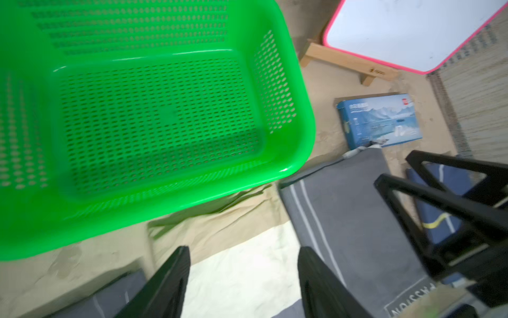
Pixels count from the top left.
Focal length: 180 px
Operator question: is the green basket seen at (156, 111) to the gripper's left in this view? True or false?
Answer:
true
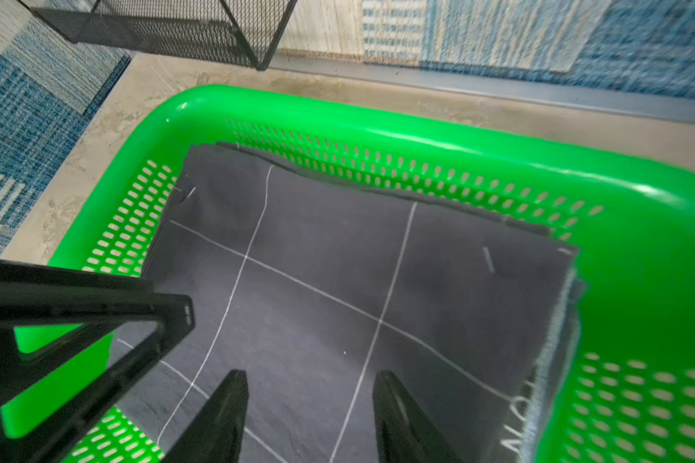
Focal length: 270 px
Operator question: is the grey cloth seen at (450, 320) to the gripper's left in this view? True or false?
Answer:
false
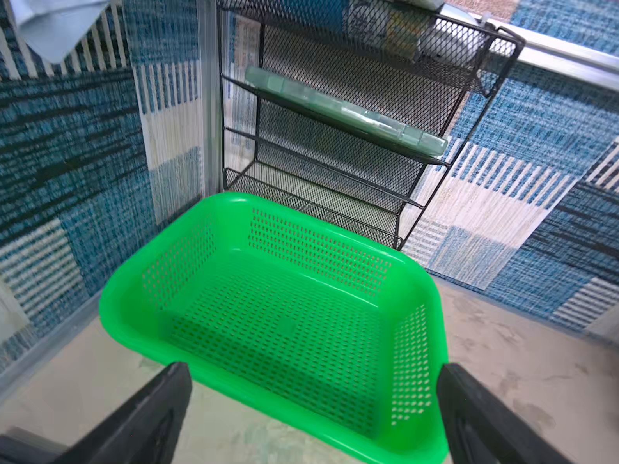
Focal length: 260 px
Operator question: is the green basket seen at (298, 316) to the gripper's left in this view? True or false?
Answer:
true
